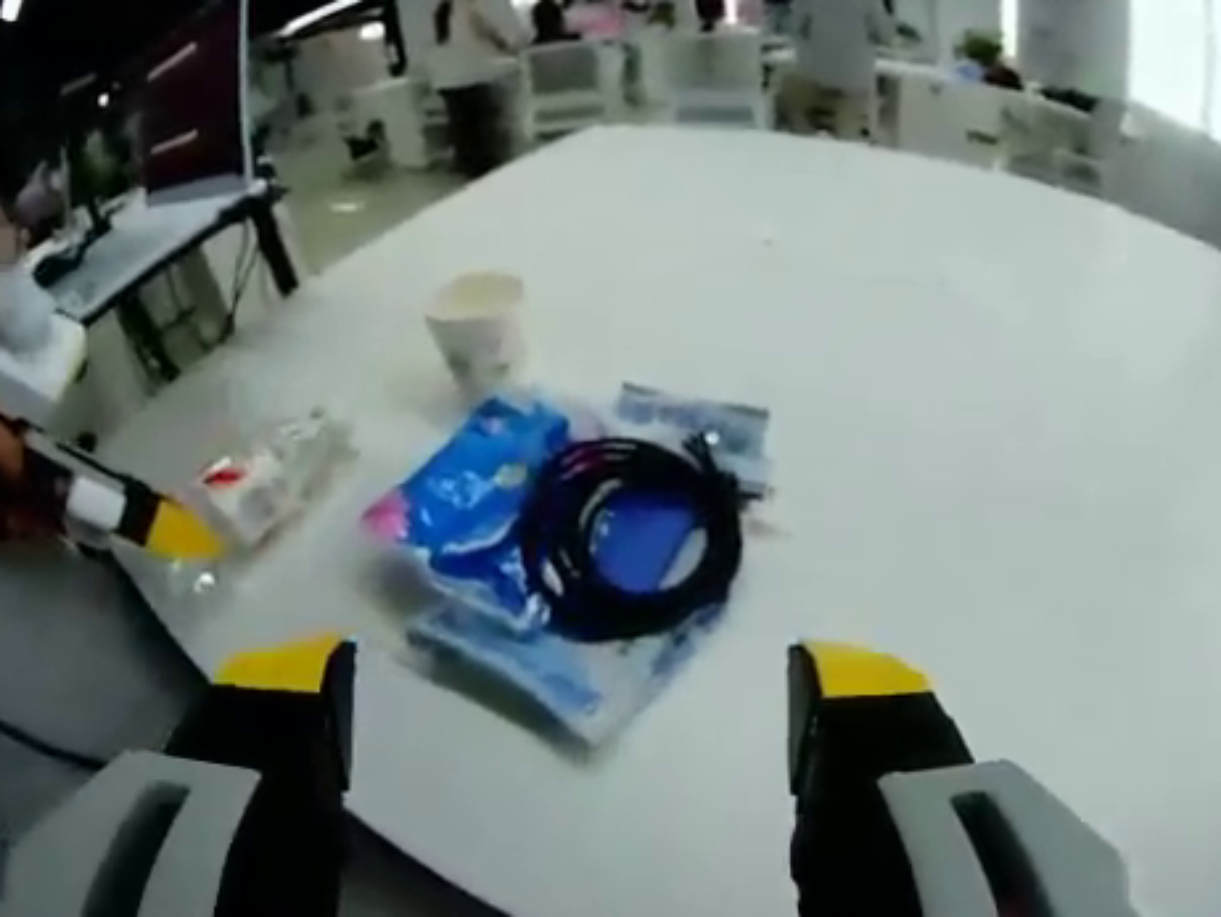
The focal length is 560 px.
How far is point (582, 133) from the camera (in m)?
1.110
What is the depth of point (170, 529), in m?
0.241
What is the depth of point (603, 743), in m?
0.203
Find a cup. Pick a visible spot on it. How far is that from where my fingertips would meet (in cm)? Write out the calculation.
Where the fingertips would meet: pixel (603, 607), depth: about 12.8 cm
Cup: pixel (482, 344), depth: about 35.8 cm
Ahead = object depth - fingertip depth = 35.8 - 12.8 = 23.0 cm
Right of the fingertips: about -6.0 cm
Down from the fingertips: about -7.8 cm
Distance = sqrt(ahead^2 + right^2 + down^2) = sqrt(23.0^2 + (-6.0)^2 + (-7.8)^2) = 25.0 cm
